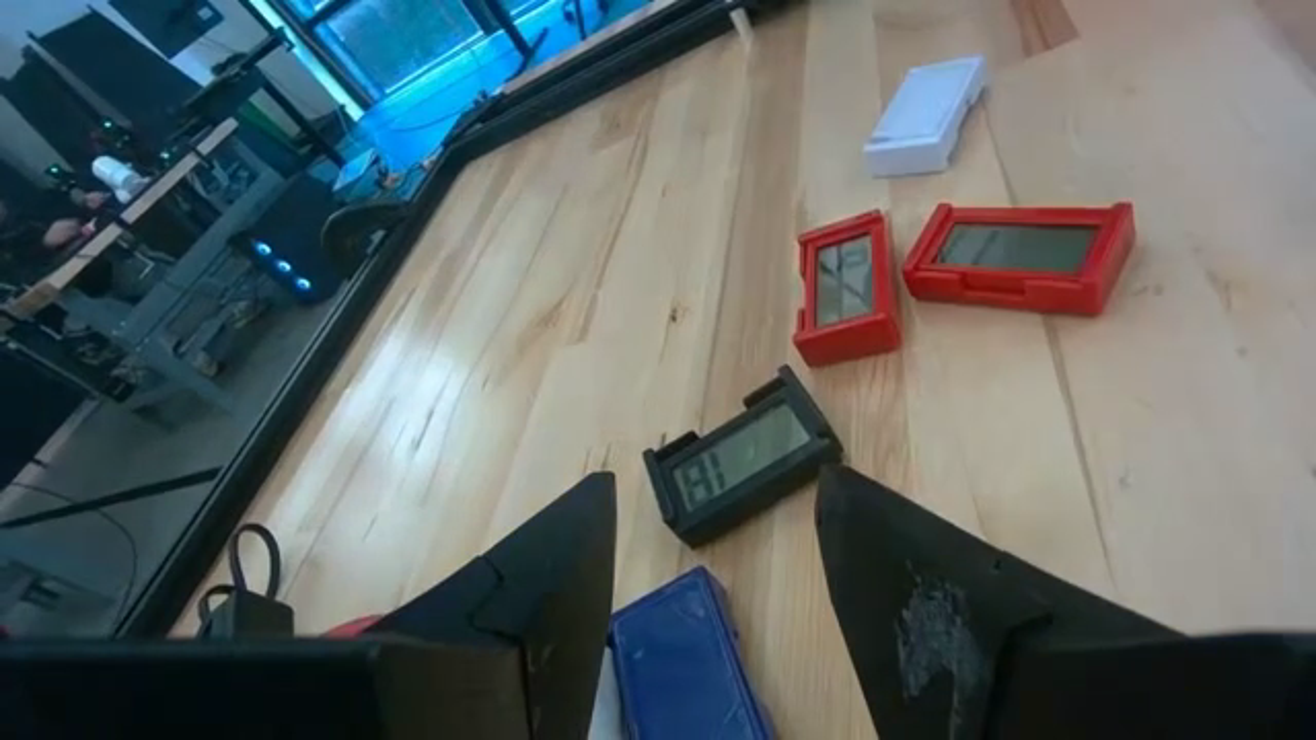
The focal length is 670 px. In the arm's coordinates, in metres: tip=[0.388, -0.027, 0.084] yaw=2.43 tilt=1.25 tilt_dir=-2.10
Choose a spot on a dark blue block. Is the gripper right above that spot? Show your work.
Dark blue block: at (683, 681)
Where the gripper would land: (892, 707)
Gap right in the picture ≈ -0.048 m
Gap up in the picture ≈ 0.010 m
Picture right, in the arm's axes = (cos(yaw), sin(yaw)) = (cos(2.43), sin(2.43)) = (-0.757, 0.653)
Picture up, in the arm's axes = (-sin(yaw), cos(yaw)) = (-0.653, -0.757)
Move = gap right × picture right + gap up × picture up = -0.048 × (-0.757, 0.653) + 0.010 × (-0.653, -0.757) = (0.030, -0.039) m
Goal = tip + move = (0.388, -0.027) + (0.030, -0.039) = (0.418, -0.066) m
Length of the move = √(0.030² + (-0.039)²) = 0.049 m
Lined up (within 0.02 m)? 0.049 ≥ 0.02, so no
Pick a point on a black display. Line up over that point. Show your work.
Black display: at (983, 245)
Where the gripper would land: (892, 707)
Gap right in the picture ≈ 0.072 m
Gap up in the picture ≈ 0.131 m
Picture right, in the arm's axes = (cos(yaw), sin(yaw)) = (cos(2.43), sin(2.43)) = (-0.757, 0.653)
Picture up, in the arm's axes = (-sin(yaw), cos(yaw)) = (-0.653, -0.757)
Move = gap right × picture right + gap up × picture up = 0.072 × (-0.757, 0.653) + 0.131 × (-0.653, -0.757) = (-0.140, -0.052) m
Goal = tip + move = (0.388, -0.027) + (-0.140, -0.052) = (0.248, -0.079) m
Length of the move = √((-0.140)² + (-0.052)²) = 0.149 m
Already lined up (within 0.02 m)? 0.149 ≥ 0.02, so no
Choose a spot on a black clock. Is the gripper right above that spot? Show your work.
Black clock: at (724, 473)
Where the gripper would land: (892, 707)
Gap right in the picture ≈ -0.032 m
Gap up in the picture ≈ 0.075 m
Picture right, in the arm's axes = (cos(yaw), sin(yaw)) = (cos(2.43), sin(2.43)) = (-0.757, 0.653)
Picture up, in the arm's axes = (-sin(yaw), cos(yaw)) = (-0.653, -0.757)
Move = gap right × picture right + gap up × picture up = -0.032 × (-0.757, 0.653) + 0.075 × (-0.653, -0.757) = (-0.025, -0.078) m
Goal = tip + move = (0.388, -0.027) + (-0.025, -0.078) = (0.363, -0.105) m
Length of the move = √((-0.025)² + (-0.078)²) = 0.082 m
Lined up (within 0.02 m)? 0.082 ≥ 0.02, so no
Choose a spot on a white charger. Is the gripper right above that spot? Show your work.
White charger: at (916, 134)
Where the gripper would land: (892, 707)
Gap right in the picture ≈ 0.074 m
Gap up in the picture ≈ 0.210 m
Picture right, in the arm's axes = (cos(yaw), sin(yaw)) = (cos(2.43), sin(2.43)) = (-0.757, 0.653)
Picture up, in the arm's axes = (-sin(yaw), cos(yaw)) = (-0.653, -0.757)
Move = gap right × picture right + gap up × picture up = 0.074 × (-0.757, 0.653) + 0.210 × (-0.653, -0.757) = (-0.193, -0.111) m
Goal = tip + move = (0.388, -0.027) + (-0.193, -0.111) = (0.195, -0.138) m
Length of the move = √((-0.193)² + (-0.111)²) = 0.223 m
Lined up (within 0.02 m)? 0.223 ≥ 0.02, so no
